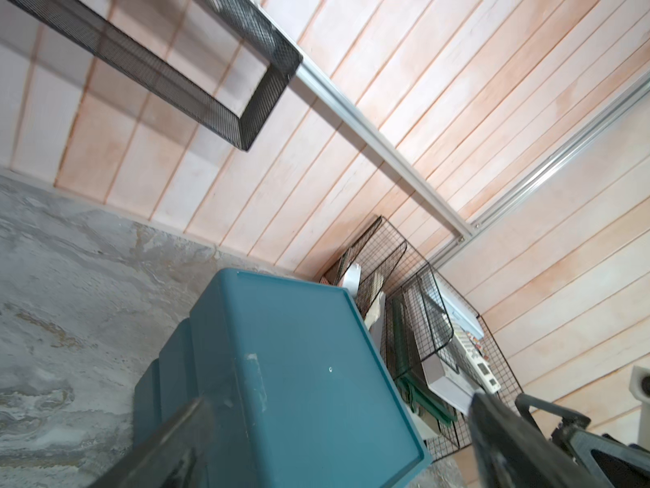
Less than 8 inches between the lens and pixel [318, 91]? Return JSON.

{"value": false}

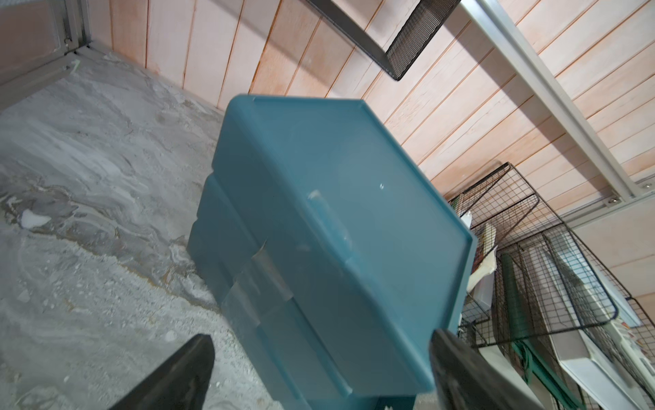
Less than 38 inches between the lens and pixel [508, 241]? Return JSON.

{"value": true}

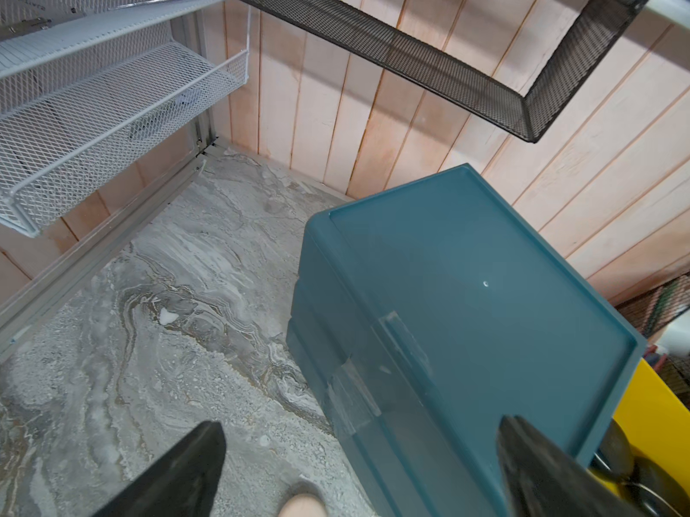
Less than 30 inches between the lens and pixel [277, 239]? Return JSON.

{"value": true}

